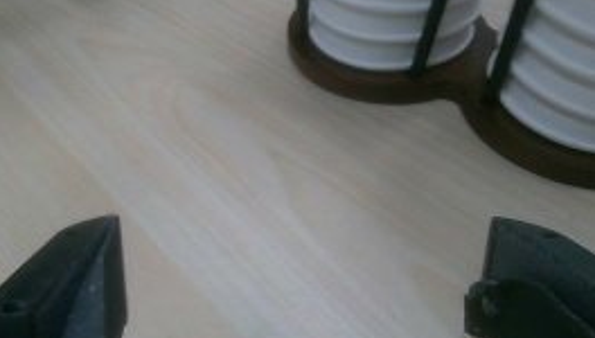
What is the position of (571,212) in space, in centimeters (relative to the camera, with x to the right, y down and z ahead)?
(10.9, 1.8, 20.4)

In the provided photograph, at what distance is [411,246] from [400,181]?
0.112 feet

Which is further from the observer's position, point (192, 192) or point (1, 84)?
point (1, 84)

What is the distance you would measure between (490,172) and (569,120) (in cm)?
3.5

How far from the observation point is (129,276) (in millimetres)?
184

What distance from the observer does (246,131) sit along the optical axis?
240 millimetres

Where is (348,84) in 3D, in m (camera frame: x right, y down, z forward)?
(0.024, -0.041, 0.249)

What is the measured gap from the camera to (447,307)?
0.175 meters

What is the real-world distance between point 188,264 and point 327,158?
8.1 cm

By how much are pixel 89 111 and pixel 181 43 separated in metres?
0.073

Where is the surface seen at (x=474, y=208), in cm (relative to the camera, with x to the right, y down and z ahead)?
(7.2, 1.7, 20.6)

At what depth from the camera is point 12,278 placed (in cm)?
6.9

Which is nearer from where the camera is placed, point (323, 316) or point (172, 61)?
point (323, 316)

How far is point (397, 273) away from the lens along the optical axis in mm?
185

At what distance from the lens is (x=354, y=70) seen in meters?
0.249

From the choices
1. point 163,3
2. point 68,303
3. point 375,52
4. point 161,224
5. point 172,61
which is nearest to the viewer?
point 68,303

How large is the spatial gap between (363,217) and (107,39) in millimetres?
200

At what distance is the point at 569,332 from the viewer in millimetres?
75

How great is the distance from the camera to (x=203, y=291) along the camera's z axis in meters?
0.179

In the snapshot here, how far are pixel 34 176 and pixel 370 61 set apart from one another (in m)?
0.168

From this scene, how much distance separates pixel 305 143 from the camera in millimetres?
234

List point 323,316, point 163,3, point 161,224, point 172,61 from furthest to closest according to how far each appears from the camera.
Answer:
point 163,3
point 172,61
point 161,224
point 323,316

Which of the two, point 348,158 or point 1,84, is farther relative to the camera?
point 1,84
